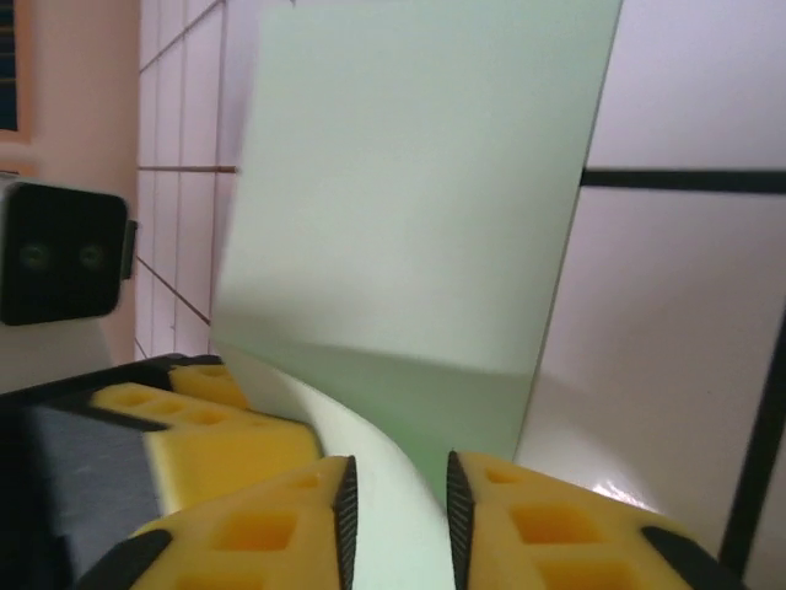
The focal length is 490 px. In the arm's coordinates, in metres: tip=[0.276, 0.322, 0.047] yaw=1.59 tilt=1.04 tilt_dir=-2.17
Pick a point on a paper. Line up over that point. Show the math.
Paper: pixel (419, 132)
Spot straight below the gripper: (526, 449)
Error right in the image ≈ -0.032 m
Error up in the image ≈ 0.087 m
Image right, in the arm's axes = (cos(yaw), sin(yaw)) = (cos(1.59), sin(1.59)) = (-0.019, 1.000)
Image up, in the arm's axes = (-sin(yaw), cos(yaw)) = (-1.000, -0.019)
Move = error right * image right + error up * image up = -0.032 * (-0.019, 1.000) + 0.087 * (-1.000, -0.019) = (-0.086, -0.034) m
Goal = tip + move = (0.276, 0.322) + (-0.086, -0.034) = (0.190, 0.288) m
Distance to move = sqrt((-0.086)^2 + (-0.034)^2) = 0.092 m
Lined up before the move (within 0.02 m)? 0.092 >= 0.02, so no
